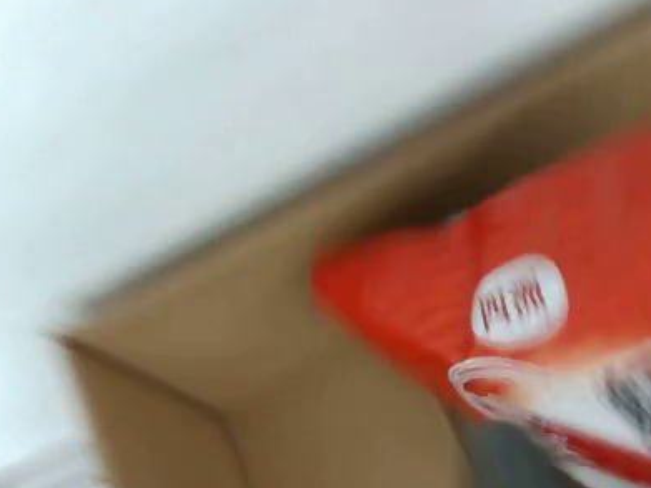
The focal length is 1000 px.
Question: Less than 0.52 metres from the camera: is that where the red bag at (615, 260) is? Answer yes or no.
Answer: yes

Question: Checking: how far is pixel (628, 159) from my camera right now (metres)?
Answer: Maybe 0.292 metres.

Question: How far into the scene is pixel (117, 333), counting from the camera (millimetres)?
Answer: 355 millimetres, roughly.

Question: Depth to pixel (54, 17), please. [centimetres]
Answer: Roughly 24.3 centimetres from the viewpoint.

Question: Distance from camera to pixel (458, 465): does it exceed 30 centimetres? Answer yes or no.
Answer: yes

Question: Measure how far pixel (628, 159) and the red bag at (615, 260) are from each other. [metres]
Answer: That's roughly 0.031 metres.

